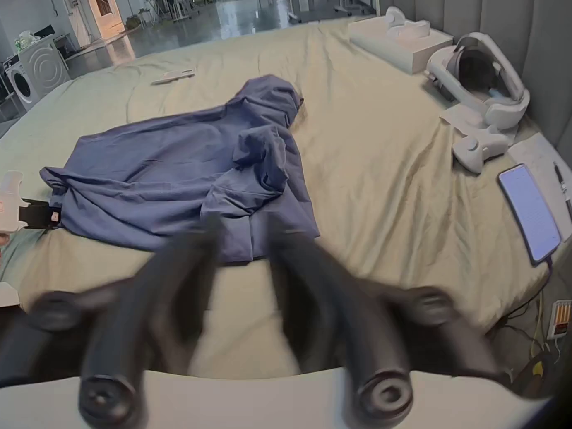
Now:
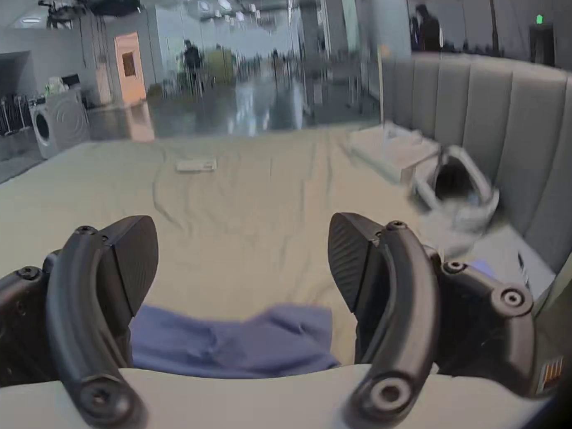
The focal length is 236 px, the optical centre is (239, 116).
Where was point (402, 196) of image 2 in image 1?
[418, 85]
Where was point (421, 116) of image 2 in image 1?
[426, 6]
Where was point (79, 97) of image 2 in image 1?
[53, 44]
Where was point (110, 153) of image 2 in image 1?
[84, 85]
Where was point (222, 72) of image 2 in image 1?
out of view
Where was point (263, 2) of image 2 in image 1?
out of view
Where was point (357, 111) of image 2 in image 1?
[348, 15]
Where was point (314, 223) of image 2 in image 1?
[318, 116]
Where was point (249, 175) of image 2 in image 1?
[234, 74]
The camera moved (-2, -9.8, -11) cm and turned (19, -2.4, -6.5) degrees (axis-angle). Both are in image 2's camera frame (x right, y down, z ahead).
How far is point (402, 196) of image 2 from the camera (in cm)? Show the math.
Same point in image 1: (418, 85)
Lens distortion: too large to triangulate
Estimated depth ≈ 53.2 cm
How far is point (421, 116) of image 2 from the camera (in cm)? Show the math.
Same point in image 1: (426, 6)
Lens distortion: too large to triangulate
Estimated depth ≈ 73.0 cm
